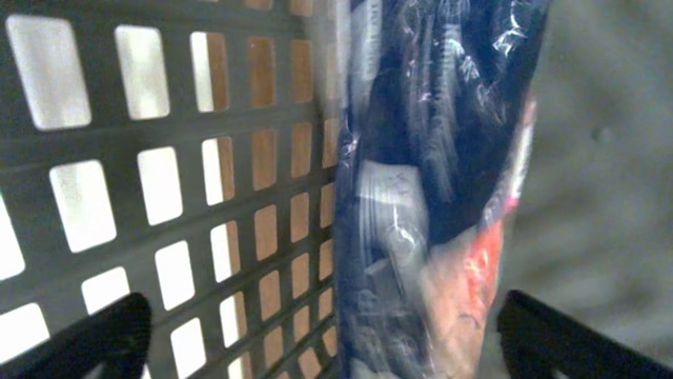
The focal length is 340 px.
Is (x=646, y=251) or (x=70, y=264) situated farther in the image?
(x=646, y=251)

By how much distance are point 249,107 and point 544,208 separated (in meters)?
0.147

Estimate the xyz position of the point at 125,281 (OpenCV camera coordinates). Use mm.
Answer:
(-77, 33, 123)

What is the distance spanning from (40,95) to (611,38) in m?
0.199

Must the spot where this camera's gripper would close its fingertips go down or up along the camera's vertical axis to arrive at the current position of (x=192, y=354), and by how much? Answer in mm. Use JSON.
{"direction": "down", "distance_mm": 39}

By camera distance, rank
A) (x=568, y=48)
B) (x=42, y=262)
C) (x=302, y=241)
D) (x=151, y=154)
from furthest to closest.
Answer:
(x=302, y=241), (x=568, y=48), (x=151, y=154), (x=42, y=262)

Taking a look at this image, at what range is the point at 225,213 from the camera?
151mm

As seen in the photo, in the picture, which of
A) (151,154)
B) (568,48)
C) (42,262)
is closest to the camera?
(42,262)

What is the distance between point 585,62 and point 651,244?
0.084m

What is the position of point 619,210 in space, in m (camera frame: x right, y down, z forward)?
(0.124, 0.009, 0.149)

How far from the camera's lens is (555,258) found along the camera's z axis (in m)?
0.169

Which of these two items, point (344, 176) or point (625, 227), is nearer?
point (625, 227)

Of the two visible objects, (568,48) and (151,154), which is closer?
(151,154)

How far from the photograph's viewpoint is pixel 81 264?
0.362 feet

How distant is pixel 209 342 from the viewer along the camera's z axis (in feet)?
0.518

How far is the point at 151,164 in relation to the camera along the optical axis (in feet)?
0.405

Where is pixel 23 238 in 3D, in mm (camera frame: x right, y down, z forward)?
(-91, 14, 98)

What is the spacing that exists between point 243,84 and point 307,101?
37 millimetres

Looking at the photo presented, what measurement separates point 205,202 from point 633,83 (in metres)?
0.180

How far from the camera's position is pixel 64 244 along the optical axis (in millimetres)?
106

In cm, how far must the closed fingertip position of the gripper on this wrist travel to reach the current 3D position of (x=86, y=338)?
5.7

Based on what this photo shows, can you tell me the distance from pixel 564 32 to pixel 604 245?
0.097m

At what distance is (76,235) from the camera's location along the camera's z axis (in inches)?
4.26

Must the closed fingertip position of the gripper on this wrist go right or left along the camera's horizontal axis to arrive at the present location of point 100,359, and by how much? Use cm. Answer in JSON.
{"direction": "left", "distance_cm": 5.1}

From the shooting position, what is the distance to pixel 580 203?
0.156 metres

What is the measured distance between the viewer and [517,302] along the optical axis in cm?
8.5

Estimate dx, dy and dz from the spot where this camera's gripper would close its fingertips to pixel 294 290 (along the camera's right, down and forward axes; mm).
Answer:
(-24, 23, 99)
